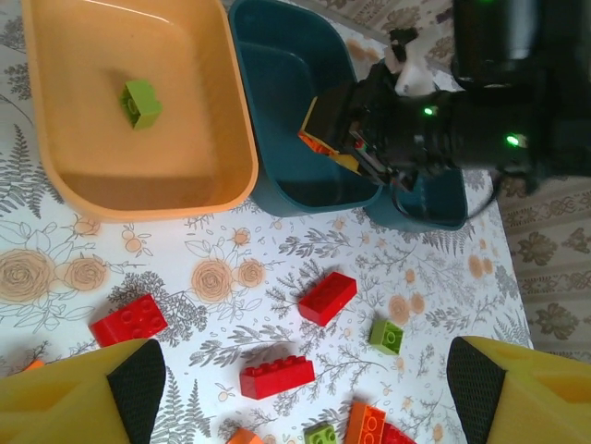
### Going straight to the orange brick located at (366, 420) from the smooth lime green brick located at (142, 108), does the wrist move toward the image's left or right side?
right

### To tow the smooth lime green brick located at (142, 108) farther from the orange brick located at (366, 420), which way should the robot drag it, left or right?
left

